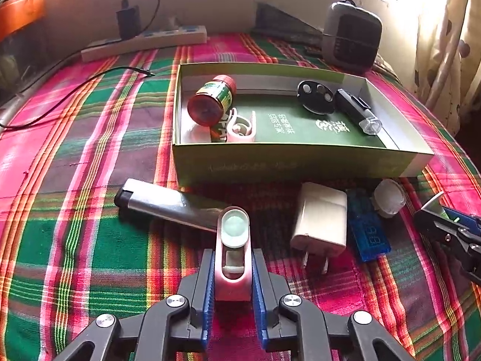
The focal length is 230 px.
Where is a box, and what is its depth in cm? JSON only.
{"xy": [287, 163], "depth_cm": 14.6}
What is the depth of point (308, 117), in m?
0.22
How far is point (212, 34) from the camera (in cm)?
42.4
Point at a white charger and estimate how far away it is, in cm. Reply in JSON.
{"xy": [320, 225], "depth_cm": 12.6}
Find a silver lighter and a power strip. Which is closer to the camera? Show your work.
Silver lighter: at (171, 206), depth ≈ 13.6 cm
Power strip: at (145, 44), depth ≈ 34.6 cm
Depths: 13.6 < 34.6
Closer: silver lighter
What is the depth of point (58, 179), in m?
0.16
